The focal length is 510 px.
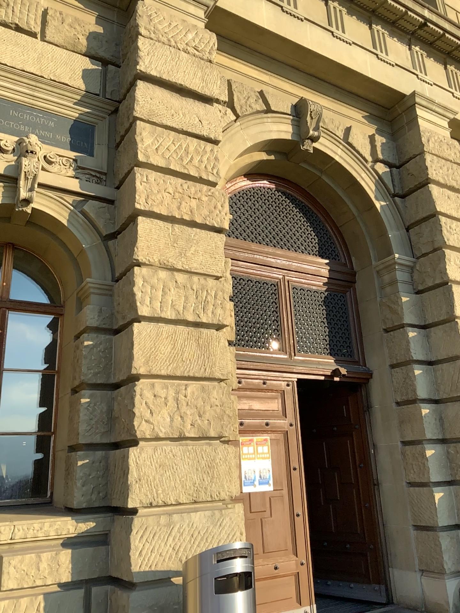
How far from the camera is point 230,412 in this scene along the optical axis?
177 inches

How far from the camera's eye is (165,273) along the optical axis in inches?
182

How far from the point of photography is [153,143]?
494 cm

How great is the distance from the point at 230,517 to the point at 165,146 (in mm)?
3456

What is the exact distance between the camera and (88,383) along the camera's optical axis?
456cm

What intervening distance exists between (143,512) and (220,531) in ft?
2.34

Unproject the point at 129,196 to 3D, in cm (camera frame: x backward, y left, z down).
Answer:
(-477, 93, -97)

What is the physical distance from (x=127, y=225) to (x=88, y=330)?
1.05 metres

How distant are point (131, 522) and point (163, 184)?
117 inches

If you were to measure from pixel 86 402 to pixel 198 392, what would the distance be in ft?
3.24

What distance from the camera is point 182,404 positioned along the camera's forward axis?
434 centimetres

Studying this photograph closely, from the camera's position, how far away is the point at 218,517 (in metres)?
4.20

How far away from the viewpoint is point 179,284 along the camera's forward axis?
4.67 meters

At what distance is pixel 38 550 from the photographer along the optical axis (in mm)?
3863

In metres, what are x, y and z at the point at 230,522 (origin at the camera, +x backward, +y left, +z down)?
(-4.25, -0.01, 1.85)

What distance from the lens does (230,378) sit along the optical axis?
4.61m

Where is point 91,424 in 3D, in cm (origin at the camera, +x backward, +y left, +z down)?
(-437, 118, 106)

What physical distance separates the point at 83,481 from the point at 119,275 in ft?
5.85
